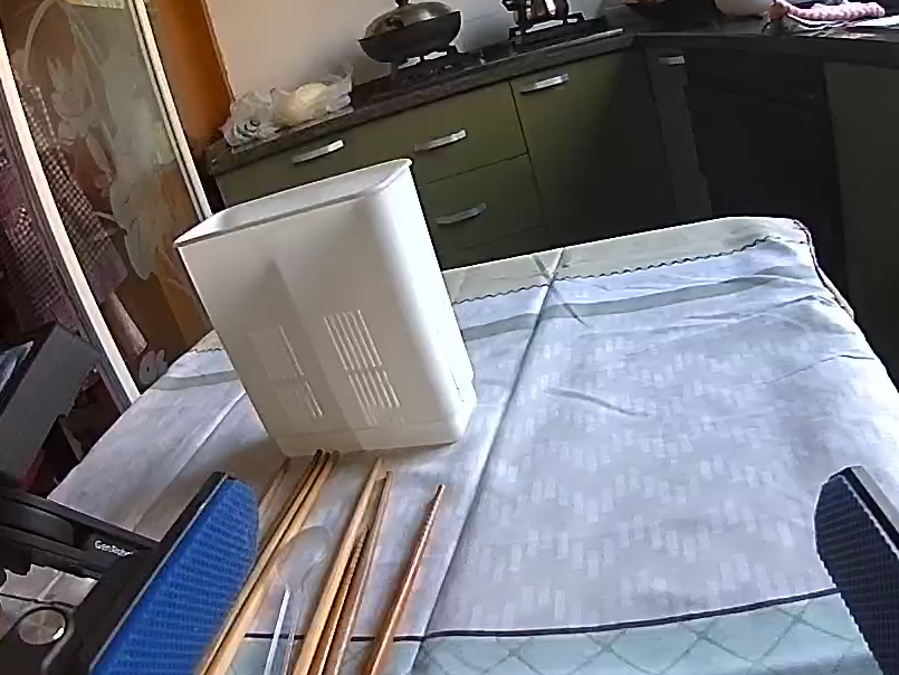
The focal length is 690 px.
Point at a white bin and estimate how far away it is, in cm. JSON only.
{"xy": [319, 284], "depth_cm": 35.1}
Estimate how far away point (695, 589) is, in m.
0.250
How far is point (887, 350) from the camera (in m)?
1.123
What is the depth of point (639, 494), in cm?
31.3
